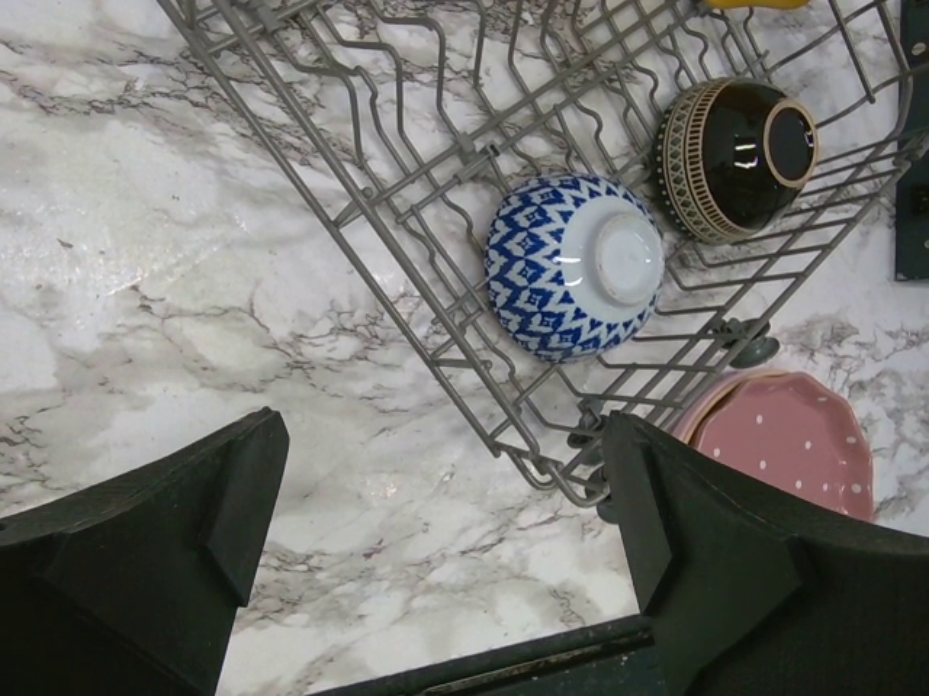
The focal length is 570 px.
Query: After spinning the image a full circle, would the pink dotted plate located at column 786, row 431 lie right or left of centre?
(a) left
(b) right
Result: b
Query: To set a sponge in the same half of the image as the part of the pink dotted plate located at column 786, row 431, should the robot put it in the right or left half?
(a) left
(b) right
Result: b
